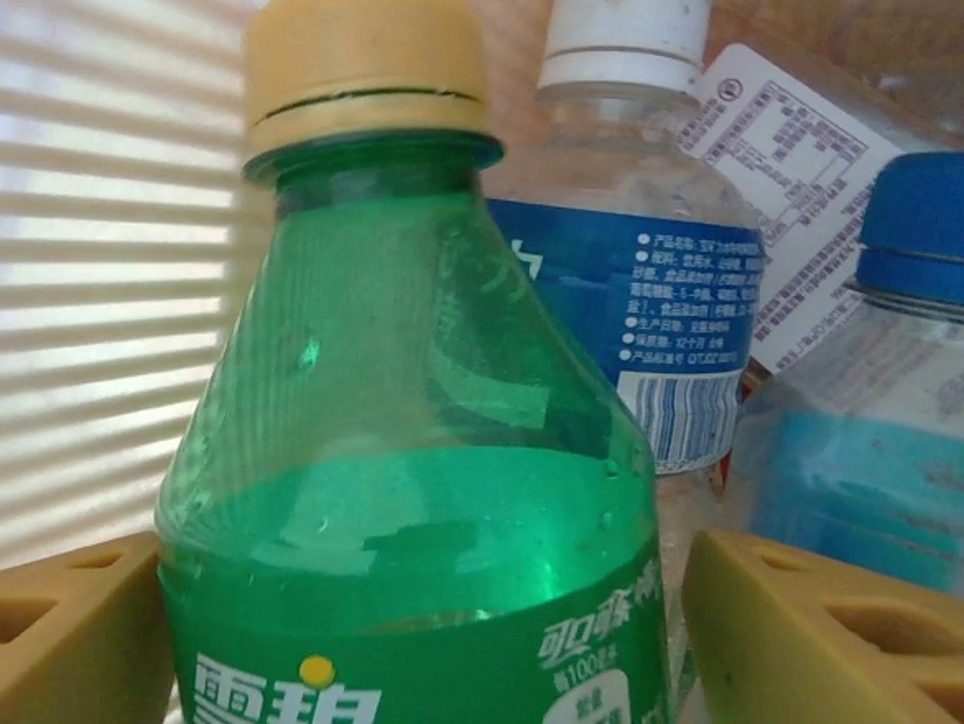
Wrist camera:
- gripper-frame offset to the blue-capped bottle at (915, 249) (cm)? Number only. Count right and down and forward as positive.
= 7.3, -3.8, 2.6
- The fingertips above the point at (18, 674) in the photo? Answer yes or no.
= yes
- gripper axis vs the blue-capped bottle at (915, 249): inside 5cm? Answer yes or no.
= no
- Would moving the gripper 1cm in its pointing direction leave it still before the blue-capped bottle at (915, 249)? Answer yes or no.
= yes
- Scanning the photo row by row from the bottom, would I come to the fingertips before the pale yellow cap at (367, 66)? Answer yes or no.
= yes
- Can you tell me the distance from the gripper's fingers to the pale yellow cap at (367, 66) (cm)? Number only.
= 6.7
